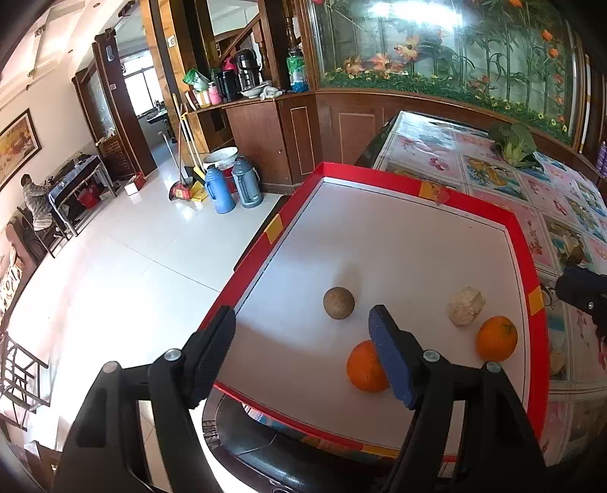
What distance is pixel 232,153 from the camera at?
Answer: Looks like 1.643 meters.
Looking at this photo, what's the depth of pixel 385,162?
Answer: Roughly 0.327 meters.
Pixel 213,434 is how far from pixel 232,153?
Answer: My estimate is 1.818 meters.
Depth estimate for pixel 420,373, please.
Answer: Looks like 0.065 meters.
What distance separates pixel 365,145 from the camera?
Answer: Somewhere near 1.303 meters.
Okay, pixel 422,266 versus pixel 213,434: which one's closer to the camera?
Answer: That's pixel 213,434.
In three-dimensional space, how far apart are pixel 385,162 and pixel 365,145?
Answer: approx 1.134 meters
